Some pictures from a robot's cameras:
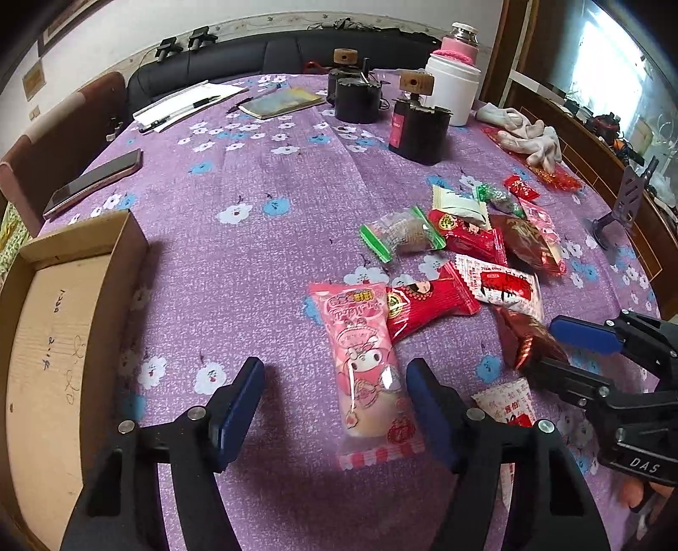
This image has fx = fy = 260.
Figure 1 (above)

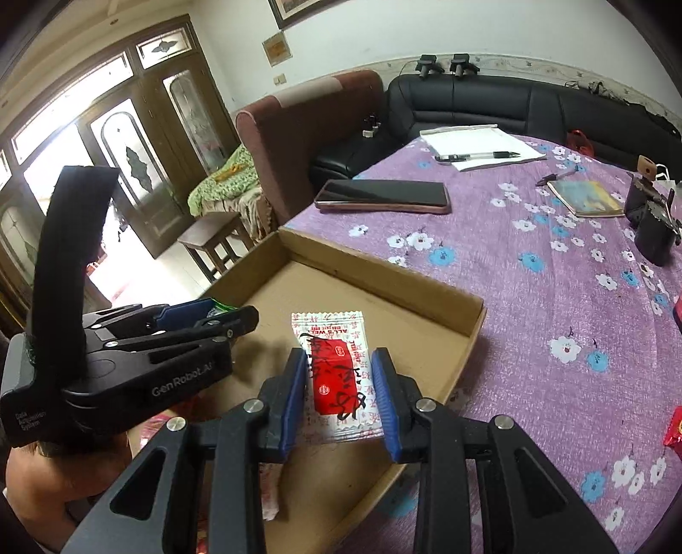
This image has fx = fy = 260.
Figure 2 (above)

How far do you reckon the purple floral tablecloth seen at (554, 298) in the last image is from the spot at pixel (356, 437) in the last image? That's roughly 7.3 inches.
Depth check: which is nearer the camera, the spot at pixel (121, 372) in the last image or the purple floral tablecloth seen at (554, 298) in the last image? It's the spot at pixel (121, 372) in the last image.
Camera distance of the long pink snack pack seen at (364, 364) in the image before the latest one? 4.4 inches or so.
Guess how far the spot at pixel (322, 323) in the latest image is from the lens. About 5.5 inches from the camera.
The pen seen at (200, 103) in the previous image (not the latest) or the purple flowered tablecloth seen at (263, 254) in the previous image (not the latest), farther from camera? The pen is the more distant one.
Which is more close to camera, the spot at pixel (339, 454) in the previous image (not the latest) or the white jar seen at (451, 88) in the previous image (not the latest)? The spot at pixel (339, 454) in the previous image (not the latest) is nearer.
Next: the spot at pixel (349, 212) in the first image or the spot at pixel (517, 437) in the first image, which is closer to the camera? The spot at pixel (517, 437) in the first image, by the look of it.
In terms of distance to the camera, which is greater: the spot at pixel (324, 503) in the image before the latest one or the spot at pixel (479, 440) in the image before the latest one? Probably the spot at pixel (324, 503) in the image before the latest one.
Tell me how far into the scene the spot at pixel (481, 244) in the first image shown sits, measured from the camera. Depth: 6.4 inches.
